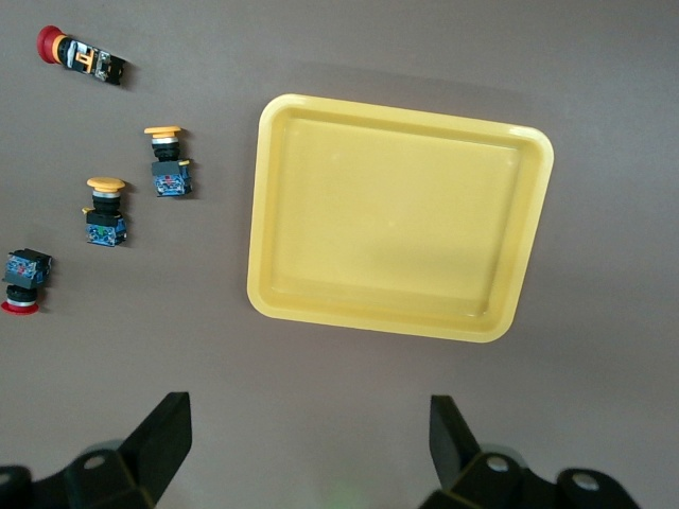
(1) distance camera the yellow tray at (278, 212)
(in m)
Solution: 0.505 meters
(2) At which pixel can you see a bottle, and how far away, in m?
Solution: There isn't a bottle in this view.
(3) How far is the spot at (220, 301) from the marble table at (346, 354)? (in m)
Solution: I can't see the marble table here.
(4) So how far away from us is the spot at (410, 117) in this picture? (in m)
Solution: 0.454 meters
